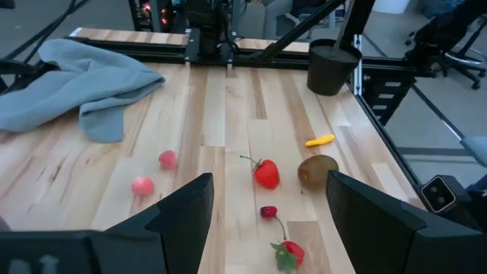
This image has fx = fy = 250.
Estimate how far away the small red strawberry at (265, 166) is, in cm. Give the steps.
Real size ≈ 3.4 cm
Edges: (254, 174), (273, 162)
Size in pixels = √((273 - 254)² + (174 - 162)²) = 22 px
Depth = focal length · real size / size in pixels = 250 · 3.4 / 22 = 38.6 cm
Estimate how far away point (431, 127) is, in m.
2.079
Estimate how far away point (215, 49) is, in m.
0.634
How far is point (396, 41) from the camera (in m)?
3.230
